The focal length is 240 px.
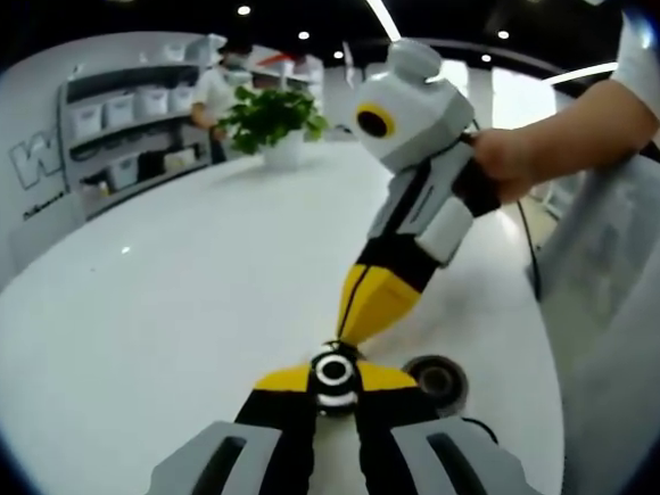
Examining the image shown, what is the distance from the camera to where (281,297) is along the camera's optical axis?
0.206m

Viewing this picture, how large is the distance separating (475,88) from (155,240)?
5468 mm

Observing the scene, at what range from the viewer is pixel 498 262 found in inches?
9.08

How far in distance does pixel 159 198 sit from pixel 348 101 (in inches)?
187.99

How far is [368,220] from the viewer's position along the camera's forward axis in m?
0.344

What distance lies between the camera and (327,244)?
289mm

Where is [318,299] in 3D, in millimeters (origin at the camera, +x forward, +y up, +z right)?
(202, -44, -10)

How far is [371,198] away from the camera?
0.432 metres

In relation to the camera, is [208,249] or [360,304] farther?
[208,249]

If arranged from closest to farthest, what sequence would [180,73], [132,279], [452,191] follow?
[452,191] < [132,279] < [180,73]

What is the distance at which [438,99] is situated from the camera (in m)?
0.112

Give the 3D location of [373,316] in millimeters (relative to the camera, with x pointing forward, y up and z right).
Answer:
(131, -39, 25)

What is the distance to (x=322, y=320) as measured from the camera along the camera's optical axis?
180 mm

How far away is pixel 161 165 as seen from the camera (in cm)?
180.0

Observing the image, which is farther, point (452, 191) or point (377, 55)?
point (377, 55)

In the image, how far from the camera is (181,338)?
0.161m

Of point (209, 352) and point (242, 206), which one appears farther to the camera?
point (242, 206)

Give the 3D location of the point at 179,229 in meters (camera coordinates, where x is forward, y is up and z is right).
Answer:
(0.371, 0.034, -0.268)

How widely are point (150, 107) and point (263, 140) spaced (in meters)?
1.690

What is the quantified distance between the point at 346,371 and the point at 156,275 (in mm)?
260

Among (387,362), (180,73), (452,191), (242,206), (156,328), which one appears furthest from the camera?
(180,73)

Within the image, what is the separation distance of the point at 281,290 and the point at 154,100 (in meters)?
2.236

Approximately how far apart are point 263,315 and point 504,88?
18.392ft
